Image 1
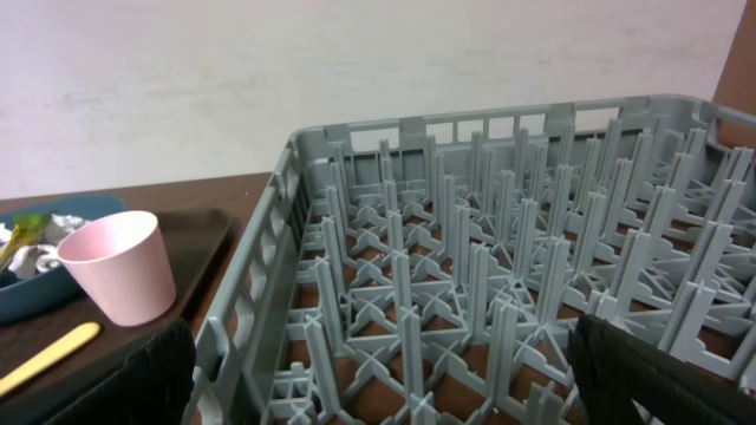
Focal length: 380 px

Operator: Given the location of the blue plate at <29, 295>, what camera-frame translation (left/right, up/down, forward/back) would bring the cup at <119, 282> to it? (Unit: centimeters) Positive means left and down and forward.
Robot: (10.5, 1.8, 3.5)
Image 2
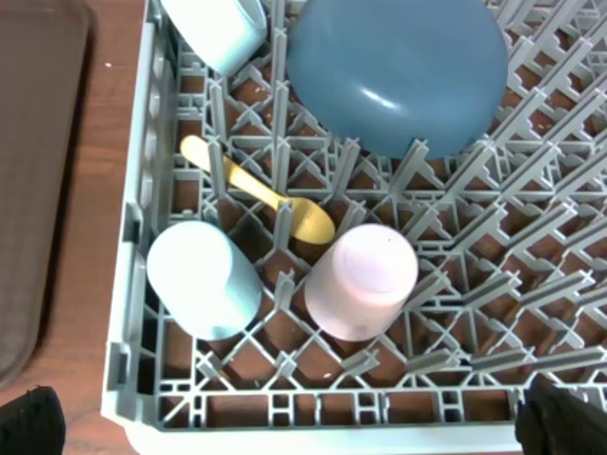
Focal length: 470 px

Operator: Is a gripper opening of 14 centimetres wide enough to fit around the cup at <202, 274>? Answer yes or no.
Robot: yes
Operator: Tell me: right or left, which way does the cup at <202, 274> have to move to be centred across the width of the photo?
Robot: right
